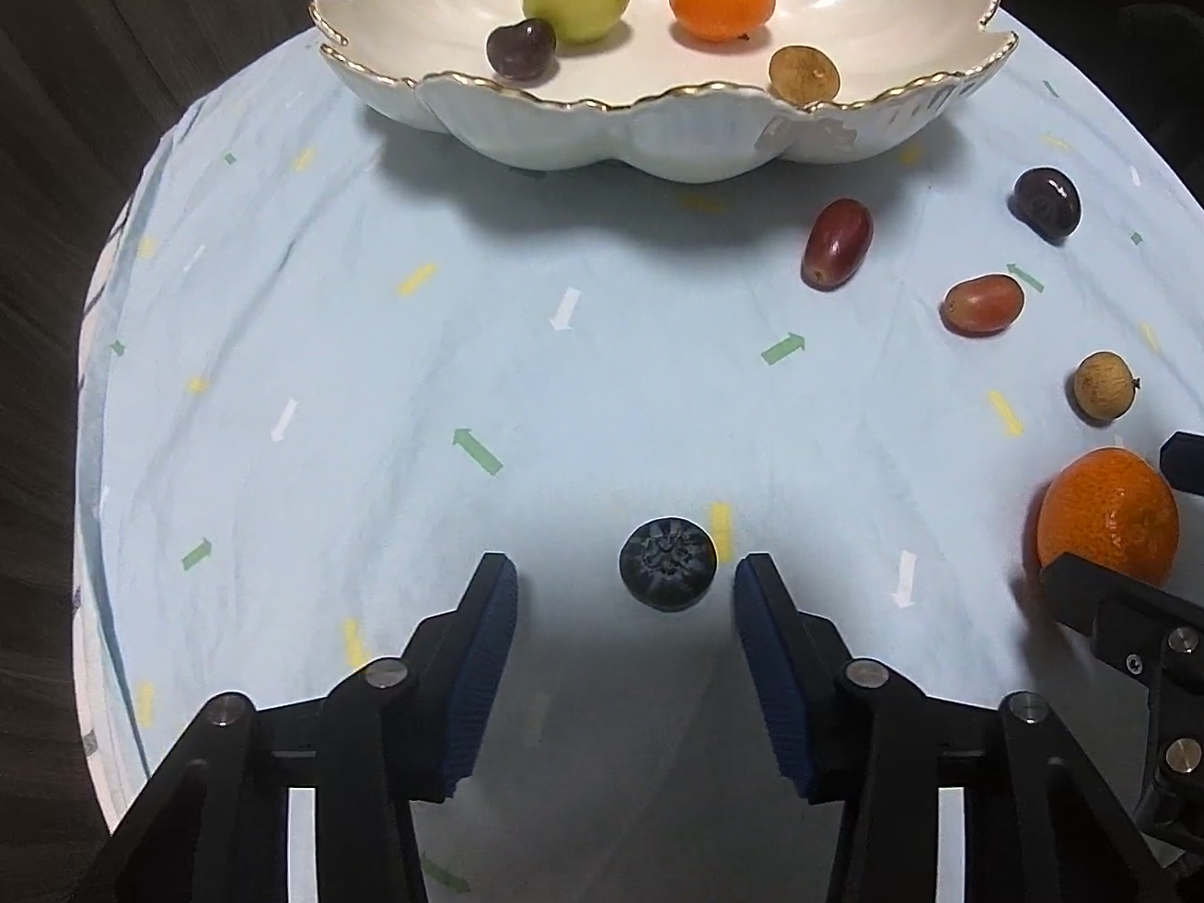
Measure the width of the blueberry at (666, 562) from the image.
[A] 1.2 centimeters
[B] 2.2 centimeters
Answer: B
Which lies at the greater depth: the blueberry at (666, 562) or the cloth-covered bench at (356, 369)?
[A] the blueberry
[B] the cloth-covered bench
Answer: B
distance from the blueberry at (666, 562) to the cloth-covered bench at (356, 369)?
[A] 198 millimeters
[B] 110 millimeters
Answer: B
